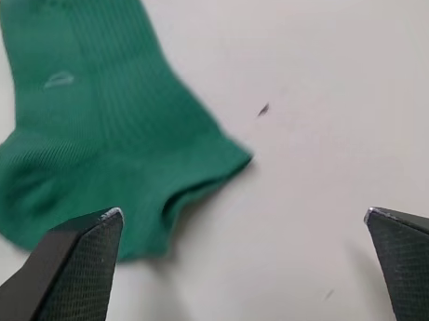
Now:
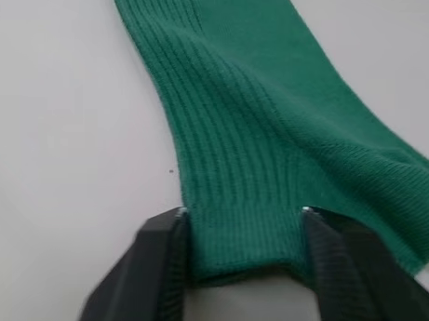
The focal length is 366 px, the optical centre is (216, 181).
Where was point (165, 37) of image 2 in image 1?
out of view
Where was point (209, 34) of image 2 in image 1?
out of view
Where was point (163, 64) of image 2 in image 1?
out of view
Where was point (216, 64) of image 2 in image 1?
out of view
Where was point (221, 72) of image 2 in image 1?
out of view
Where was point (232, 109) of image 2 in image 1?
out of view
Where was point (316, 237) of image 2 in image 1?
on the gripper
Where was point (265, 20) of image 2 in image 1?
out of view
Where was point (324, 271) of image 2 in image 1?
on the gripper
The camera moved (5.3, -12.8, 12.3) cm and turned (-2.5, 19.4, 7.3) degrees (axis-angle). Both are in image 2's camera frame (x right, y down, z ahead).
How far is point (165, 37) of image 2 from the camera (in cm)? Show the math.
In image 1: out of view, so can't triangulate
Estimated depth ≈ 12.5 cm
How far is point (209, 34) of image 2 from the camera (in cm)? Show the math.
In image 1: out of view, so can't triangulate
Estimated depth ≈ 13.2 cm
